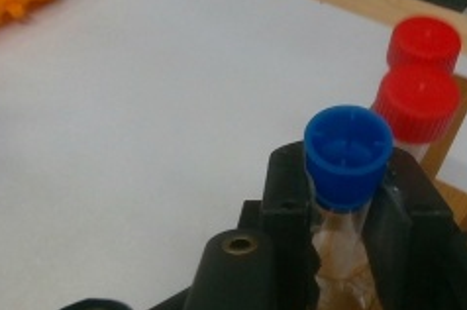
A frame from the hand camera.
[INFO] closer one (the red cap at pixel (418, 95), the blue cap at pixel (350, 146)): blue cap
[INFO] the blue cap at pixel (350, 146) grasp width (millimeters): 13
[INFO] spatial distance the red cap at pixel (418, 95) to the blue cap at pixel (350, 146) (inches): 1.8
